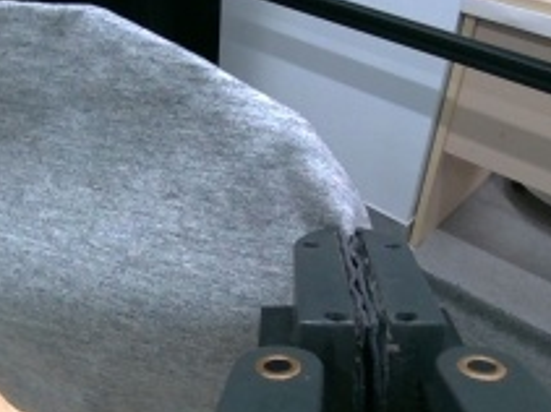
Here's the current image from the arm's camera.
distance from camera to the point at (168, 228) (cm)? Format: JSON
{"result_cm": 14.0}
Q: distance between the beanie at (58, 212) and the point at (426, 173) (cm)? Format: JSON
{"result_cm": 144.9}
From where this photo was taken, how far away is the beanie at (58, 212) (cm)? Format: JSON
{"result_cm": 15.7}
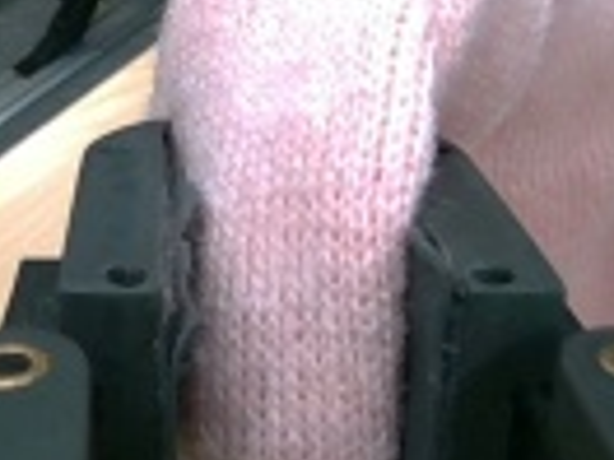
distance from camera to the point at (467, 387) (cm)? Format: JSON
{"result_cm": 8.2}
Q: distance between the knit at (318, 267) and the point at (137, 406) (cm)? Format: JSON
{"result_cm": 2.1}
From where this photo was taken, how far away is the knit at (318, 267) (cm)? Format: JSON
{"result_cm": 9.0}
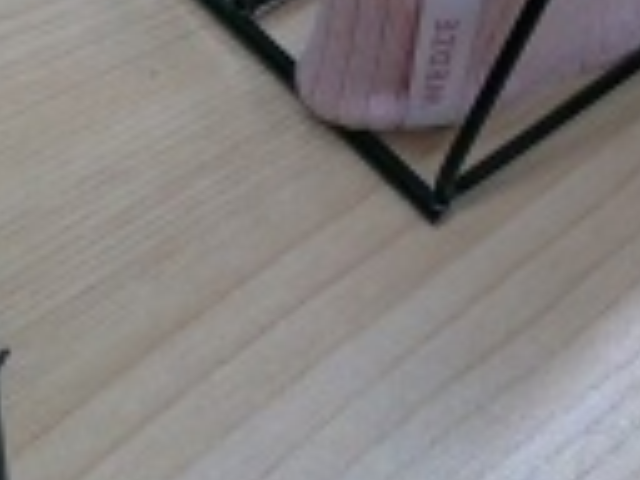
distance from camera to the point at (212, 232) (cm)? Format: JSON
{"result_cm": 20.3}
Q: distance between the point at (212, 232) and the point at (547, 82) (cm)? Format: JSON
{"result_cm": 7.4}
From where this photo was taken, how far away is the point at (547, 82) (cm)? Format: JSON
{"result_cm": 21.8}
